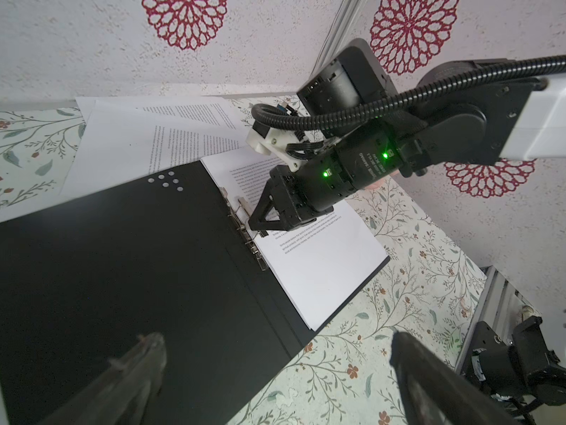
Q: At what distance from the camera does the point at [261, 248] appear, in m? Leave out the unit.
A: 0.395
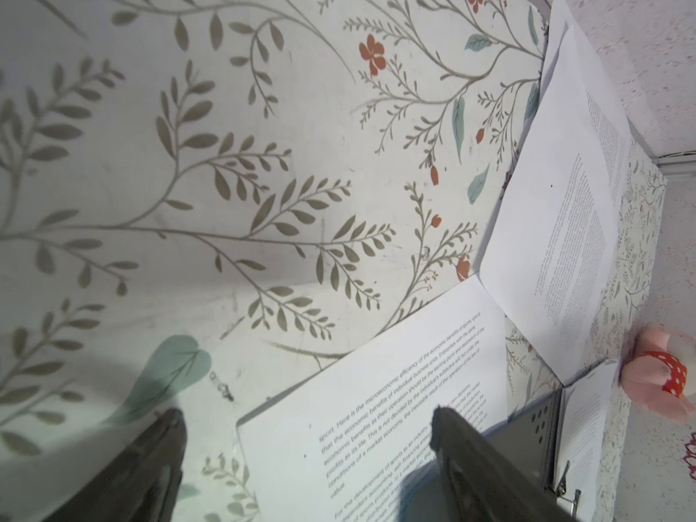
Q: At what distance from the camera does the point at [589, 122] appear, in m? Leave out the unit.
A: 0.312
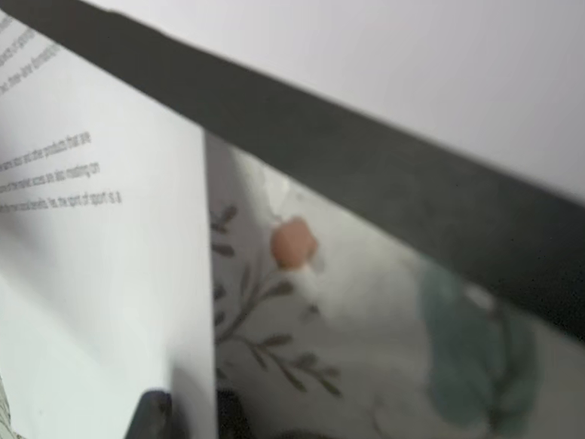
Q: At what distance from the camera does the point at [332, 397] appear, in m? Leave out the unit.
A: 0.078
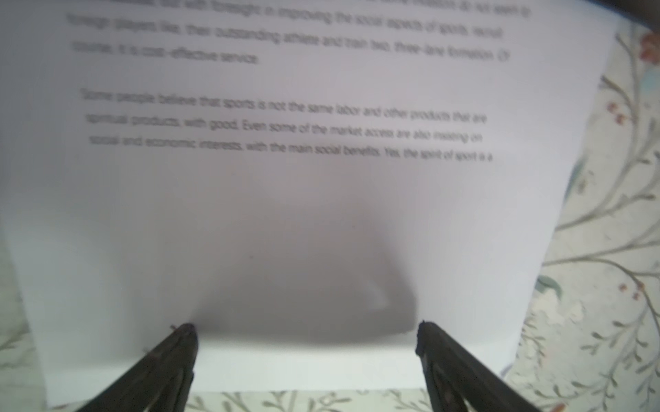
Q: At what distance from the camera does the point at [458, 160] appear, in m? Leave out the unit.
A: 0.086
